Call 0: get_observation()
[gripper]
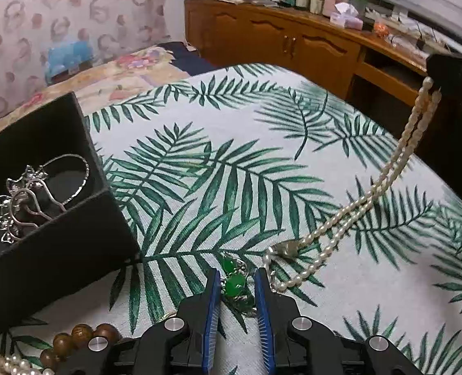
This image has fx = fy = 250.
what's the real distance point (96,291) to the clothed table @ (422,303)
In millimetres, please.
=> 204
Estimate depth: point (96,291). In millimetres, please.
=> 119
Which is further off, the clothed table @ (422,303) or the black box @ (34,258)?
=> clothed table
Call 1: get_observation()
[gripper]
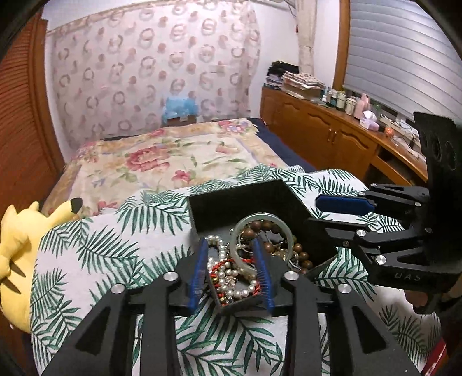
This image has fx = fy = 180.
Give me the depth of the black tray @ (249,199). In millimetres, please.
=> 232
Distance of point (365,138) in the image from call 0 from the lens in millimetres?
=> 224
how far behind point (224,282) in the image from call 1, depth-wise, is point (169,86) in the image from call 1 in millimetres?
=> 1429
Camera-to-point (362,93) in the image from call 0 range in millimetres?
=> 1089
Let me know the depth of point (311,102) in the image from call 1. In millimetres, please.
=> 1394
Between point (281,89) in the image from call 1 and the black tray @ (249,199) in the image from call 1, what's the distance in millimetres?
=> 1908
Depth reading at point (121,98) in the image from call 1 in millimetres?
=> 1436
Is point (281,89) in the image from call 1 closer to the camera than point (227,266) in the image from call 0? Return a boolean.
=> False
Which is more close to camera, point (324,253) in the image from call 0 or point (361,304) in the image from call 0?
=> point (361,304) in the image from call 0
